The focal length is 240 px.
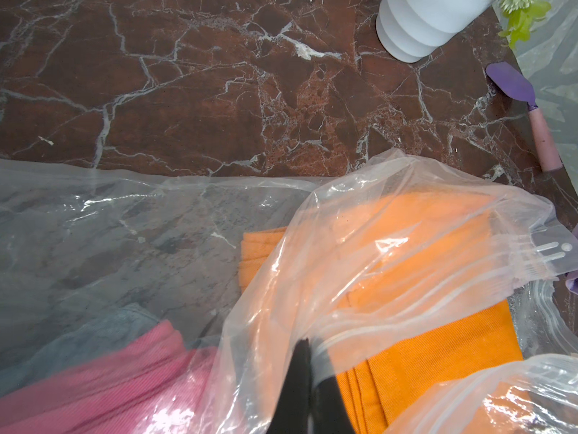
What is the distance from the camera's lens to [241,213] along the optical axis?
0.827 ft

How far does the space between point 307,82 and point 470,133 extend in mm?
269

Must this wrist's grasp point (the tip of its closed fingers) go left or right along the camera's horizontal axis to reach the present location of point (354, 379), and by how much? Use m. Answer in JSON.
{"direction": "right", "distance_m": 0.048}

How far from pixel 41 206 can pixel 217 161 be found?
14.2cm

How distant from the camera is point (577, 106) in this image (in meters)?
0.402

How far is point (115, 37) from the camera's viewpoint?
0.257 metres

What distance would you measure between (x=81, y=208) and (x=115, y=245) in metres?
0.040

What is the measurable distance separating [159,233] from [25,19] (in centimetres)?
21.9

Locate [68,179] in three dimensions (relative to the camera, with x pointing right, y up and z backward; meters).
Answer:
(-0.187, 0.030, -0.225)

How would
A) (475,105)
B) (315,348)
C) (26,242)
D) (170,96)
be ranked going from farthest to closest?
(475,105)
(170,96)
(26,242)
(315,348)

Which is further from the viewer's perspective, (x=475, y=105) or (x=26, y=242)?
(x=475, y=105)

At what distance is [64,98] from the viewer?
23.6cm

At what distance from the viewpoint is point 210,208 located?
0.247 meters

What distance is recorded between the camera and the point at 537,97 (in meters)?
0.451

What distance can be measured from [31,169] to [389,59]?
1.373 feet

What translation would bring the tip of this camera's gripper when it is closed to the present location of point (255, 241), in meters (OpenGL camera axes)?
(-0.041, 0.027, -0.152)

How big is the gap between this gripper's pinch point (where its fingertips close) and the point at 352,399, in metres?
0.148

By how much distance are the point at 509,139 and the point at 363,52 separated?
0.941 ft

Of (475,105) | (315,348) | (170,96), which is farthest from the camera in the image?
(475,105)

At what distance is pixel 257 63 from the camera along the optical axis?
0.289m

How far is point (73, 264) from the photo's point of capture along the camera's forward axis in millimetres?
214

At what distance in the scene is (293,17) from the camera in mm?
314

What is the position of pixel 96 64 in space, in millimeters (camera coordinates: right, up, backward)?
(-182, 136, -248)

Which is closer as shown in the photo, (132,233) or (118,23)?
(132,233)

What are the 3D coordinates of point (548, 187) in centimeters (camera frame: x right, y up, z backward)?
(44.8, 4.8, -37.9)

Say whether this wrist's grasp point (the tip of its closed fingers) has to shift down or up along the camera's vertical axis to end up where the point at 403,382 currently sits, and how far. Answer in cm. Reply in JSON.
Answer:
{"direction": "down", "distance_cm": 8.5}

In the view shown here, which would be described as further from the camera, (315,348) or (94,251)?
(94,251)
